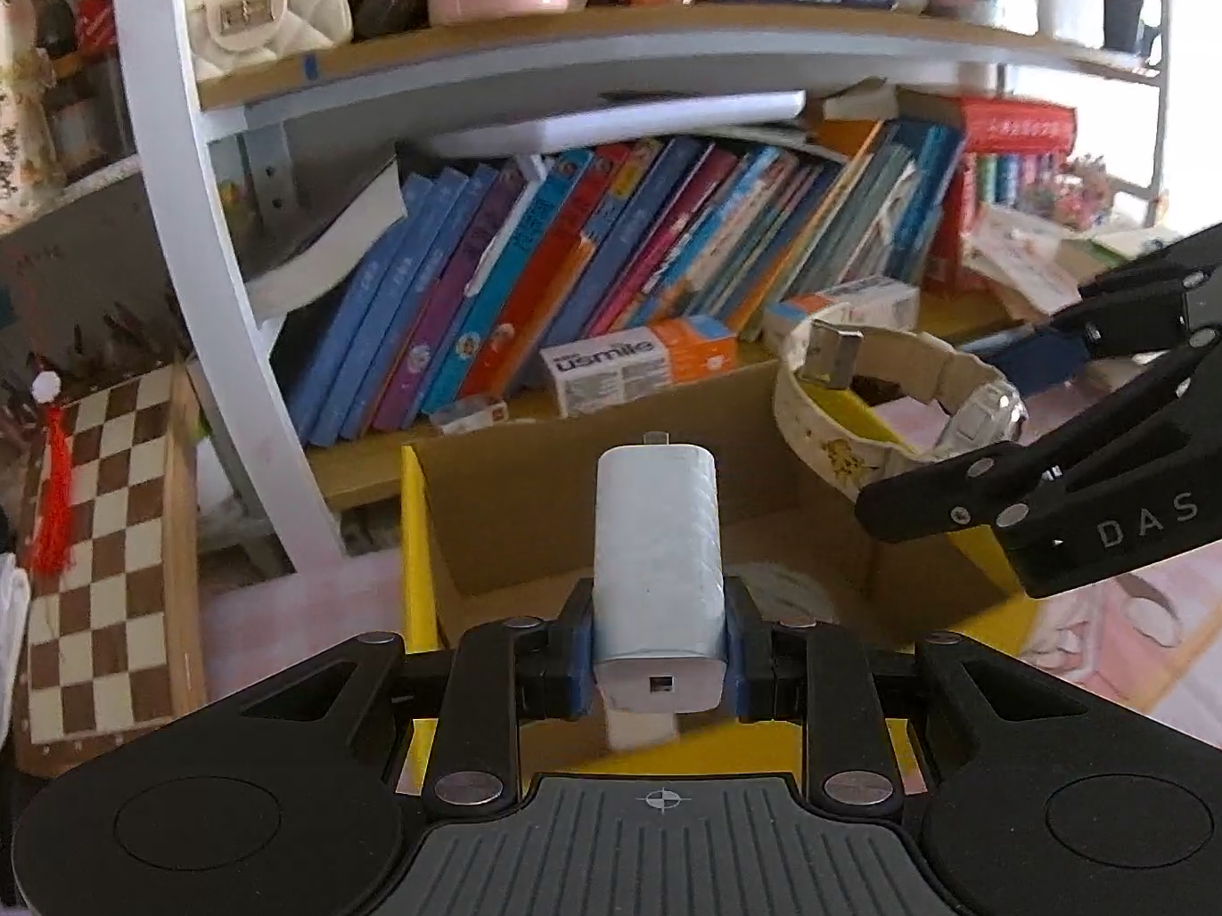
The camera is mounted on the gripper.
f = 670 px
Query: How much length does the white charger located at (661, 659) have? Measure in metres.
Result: 0.06 m.
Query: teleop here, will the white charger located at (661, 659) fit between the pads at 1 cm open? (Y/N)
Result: N.
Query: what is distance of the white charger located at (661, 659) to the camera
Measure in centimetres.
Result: 11 cm.
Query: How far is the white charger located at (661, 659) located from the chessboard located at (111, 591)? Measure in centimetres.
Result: 38 cm.
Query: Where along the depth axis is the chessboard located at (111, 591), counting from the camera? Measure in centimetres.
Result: 29 cm.
